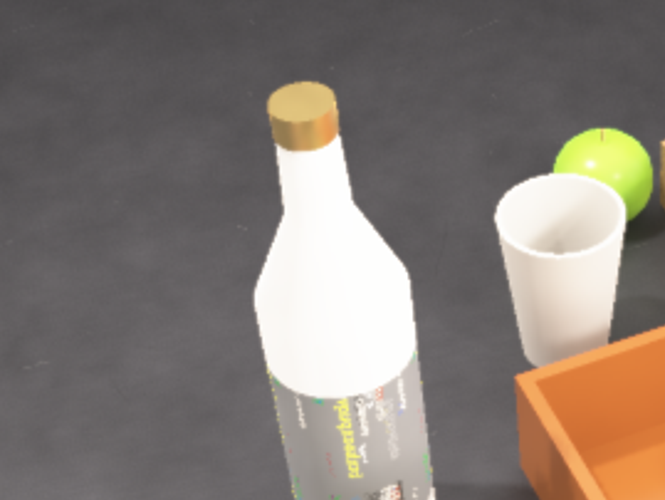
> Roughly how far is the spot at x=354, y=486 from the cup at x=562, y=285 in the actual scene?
7.3in.
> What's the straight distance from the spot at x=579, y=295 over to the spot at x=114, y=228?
14.3in.
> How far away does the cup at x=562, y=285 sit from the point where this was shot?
37.7in.
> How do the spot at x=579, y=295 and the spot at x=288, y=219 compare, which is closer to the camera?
The spot at x=288, y=219.
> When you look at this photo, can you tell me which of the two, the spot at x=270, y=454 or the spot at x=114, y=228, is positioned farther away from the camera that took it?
The spot at x=114, y=228.
